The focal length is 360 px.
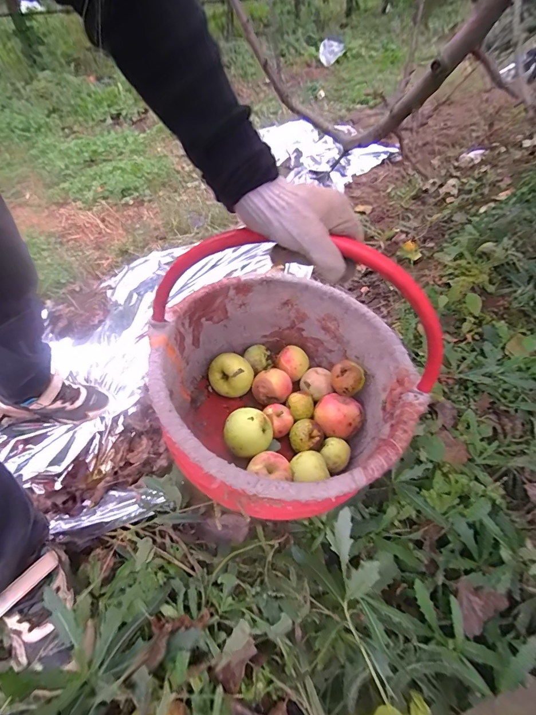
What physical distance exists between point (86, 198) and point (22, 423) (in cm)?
113.0

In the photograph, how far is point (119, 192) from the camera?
1.54 m

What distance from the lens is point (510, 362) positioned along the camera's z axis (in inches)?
30.30

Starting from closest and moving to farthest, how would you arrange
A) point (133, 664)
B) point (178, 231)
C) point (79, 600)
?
point (133, 664) < point (79, 600) < point (178, 231)

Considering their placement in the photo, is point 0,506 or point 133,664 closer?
point 133,664

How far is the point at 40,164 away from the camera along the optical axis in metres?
1.77

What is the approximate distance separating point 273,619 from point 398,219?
142.0 centimetres

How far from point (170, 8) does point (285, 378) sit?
0.49 metres

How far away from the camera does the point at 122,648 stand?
441 mm

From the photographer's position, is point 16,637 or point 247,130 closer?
point 247,130

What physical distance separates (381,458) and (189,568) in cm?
30.5

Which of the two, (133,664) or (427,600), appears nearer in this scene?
(133,664)

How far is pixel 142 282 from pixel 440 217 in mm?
1094

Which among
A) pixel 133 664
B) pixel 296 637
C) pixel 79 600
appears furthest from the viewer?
pixel 79 600

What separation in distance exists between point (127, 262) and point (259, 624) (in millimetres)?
1061

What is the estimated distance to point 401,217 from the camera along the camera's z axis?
144.1cm

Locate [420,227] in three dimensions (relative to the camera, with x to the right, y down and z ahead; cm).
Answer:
(56.4, -48.4, 134.7)

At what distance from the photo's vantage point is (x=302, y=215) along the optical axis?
0.34 m

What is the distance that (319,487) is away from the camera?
0.39 meters

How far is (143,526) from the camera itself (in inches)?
22.27

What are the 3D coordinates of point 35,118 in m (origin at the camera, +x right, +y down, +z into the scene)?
(-1.374, -1.415, 2.148)

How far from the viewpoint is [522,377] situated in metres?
0.76

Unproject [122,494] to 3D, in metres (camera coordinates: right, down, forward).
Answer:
(-0.264, 0.249, 0.659)
